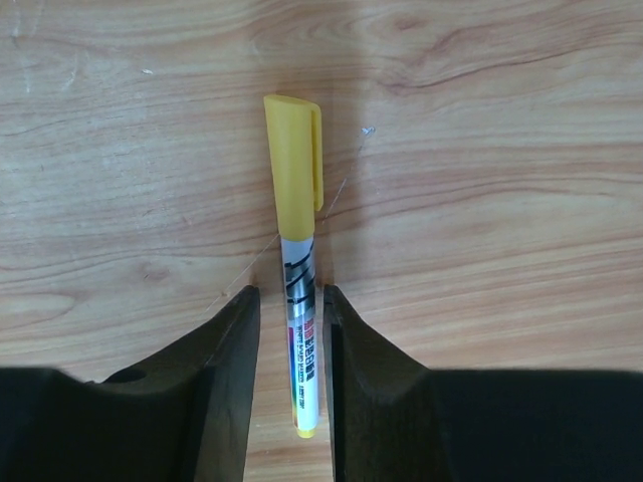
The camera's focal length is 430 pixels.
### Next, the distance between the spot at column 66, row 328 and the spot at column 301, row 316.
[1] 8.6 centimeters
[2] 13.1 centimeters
1

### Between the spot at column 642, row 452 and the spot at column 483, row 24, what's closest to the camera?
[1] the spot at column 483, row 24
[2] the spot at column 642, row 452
2

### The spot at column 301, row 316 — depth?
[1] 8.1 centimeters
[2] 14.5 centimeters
2

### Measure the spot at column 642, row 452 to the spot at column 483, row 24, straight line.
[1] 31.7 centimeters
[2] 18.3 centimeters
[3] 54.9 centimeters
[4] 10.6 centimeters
4

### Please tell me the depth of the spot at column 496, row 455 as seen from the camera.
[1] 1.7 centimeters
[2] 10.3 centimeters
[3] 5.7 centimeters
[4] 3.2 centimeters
4

